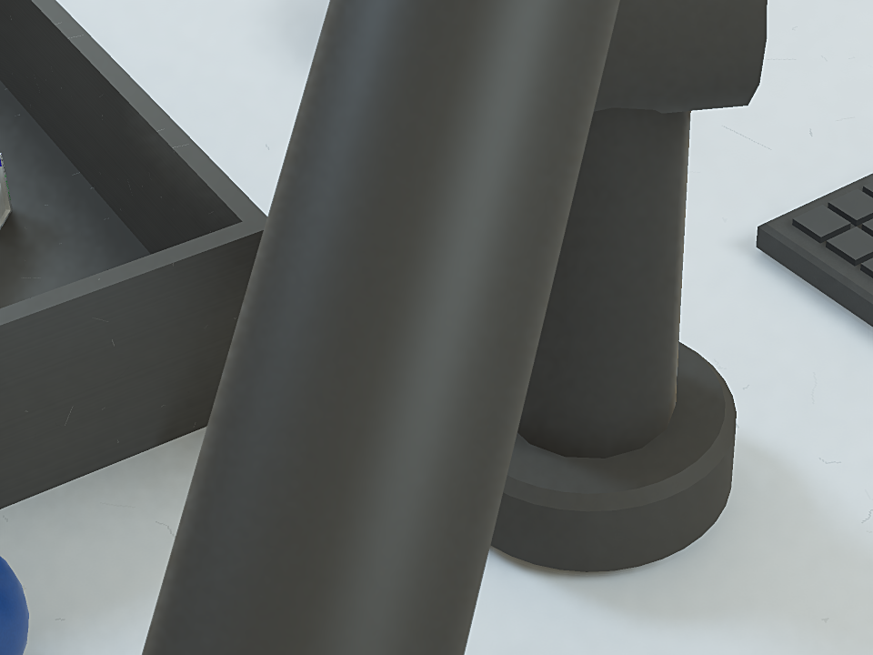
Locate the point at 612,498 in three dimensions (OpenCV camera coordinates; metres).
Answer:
(0.056, 0.055, 0.628)

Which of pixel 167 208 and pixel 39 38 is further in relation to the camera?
pixel 39 38

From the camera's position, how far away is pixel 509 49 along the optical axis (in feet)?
1.233

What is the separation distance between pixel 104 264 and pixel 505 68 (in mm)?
444

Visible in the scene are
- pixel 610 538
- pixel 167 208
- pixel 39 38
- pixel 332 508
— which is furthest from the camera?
pixel 39 38

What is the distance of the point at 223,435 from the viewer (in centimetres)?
36.2

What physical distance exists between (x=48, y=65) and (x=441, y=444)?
0.521 meters

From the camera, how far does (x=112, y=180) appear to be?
0.808m

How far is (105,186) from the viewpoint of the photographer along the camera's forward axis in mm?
820

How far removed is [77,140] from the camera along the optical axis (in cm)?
83.2

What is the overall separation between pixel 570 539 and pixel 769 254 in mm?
197

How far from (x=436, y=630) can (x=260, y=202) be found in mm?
496

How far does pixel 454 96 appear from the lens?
0.370 metres

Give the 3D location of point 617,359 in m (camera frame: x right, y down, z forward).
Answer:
(0.057, 0.010, 0.618)

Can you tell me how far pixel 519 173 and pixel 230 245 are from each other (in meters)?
0.316

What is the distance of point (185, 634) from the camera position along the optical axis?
34.7 centimetres

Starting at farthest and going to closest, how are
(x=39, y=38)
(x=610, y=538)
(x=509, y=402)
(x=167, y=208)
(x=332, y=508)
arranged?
(x=39, y=38), (x=167, y=208), (x=610, y=538), (x=509, y=402), (x=332, y=508)

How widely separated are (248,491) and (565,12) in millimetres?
113

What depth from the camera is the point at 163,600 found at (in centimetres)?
35.9

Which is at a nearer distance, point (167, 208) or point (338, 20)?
point (338, 20)

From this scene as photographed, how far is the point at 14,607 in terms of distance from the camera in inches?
23.36

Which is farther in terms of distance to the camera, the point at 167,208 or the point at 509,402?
the point at 167,208

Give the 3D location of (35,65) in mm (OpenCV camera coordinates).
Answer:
(-173, -113, 850)
